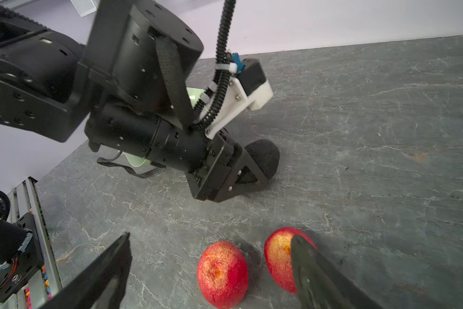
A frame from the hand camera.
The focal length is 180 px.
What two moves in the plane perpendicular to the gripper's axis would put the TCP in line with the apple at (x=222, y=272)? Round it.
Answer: Right 1cm / down 10cm
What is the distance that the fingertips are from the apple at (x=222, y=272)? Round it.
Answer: Approximately 11cm
